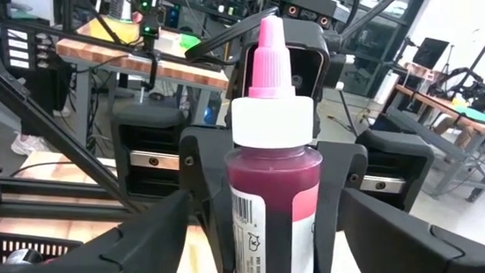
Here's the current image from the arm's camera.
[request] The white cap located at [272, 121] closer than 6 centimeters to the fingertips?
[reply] Yep.
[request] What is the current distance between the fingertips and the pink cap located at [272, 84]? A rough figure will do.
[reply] 5 centimeters.
